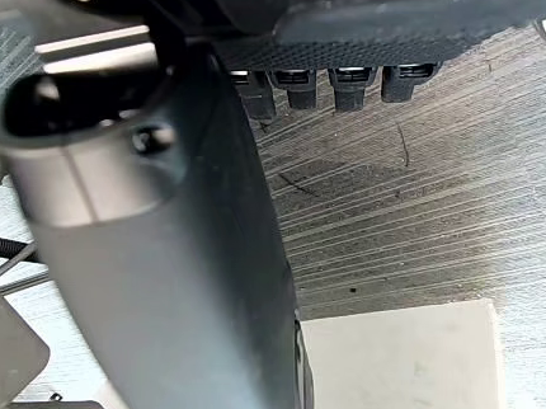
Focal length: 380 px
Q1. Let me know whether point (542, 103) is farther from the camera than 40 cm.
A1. yes

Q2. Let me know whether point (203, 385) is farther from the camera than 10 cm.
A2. no

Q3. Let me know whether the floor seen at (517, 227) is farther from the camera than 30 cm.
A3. yes

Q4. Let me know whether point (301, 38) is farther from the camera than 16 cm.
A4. no

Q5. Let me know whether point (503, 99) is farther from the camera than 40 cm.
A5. yes

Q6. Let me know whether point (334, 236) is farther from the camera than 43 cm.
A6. yes

